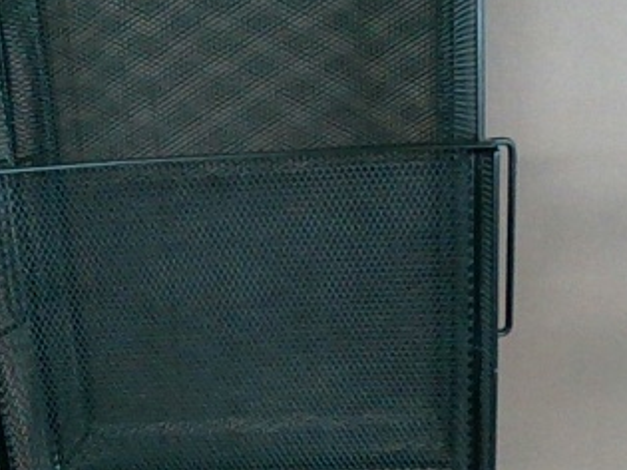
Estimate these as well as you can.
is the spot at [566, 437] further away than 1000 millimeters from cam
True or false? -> False.
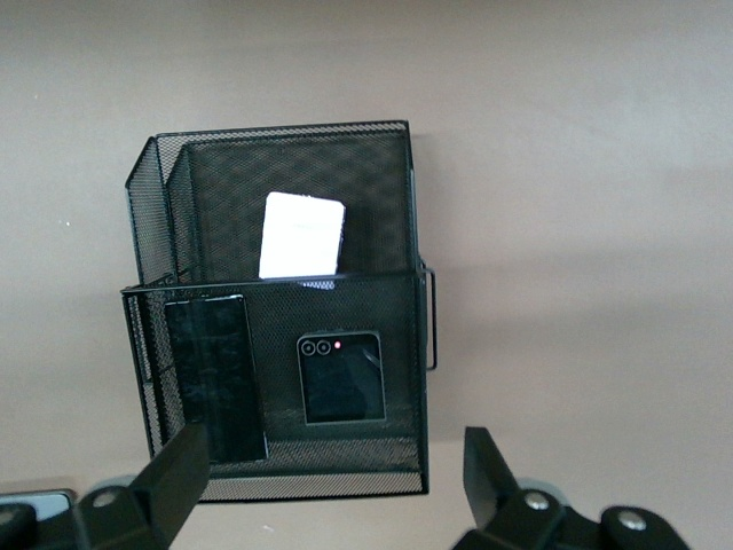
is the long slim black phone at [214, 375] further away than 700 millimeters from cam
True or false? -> False.
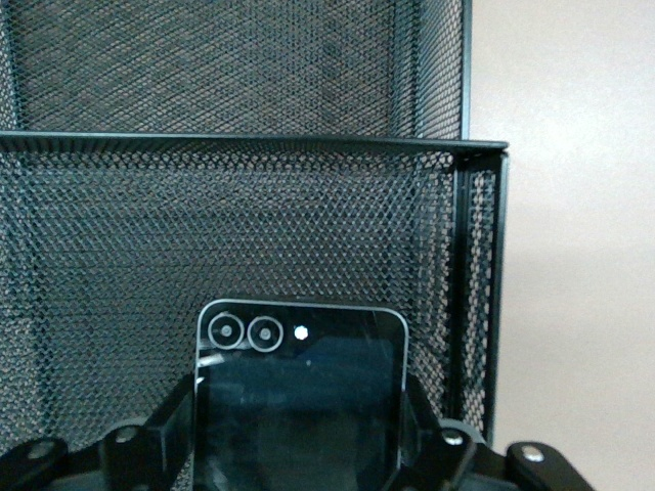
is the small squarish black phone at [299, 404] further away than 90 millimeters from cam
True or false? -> True.
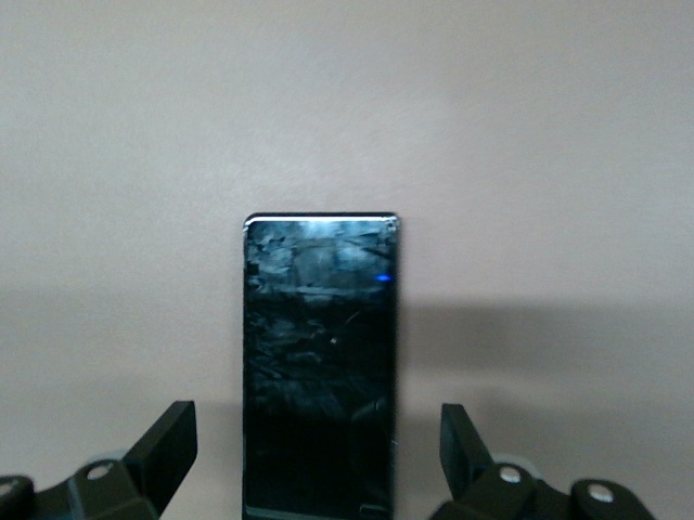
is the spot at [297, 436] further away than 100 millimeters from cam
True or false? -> True.
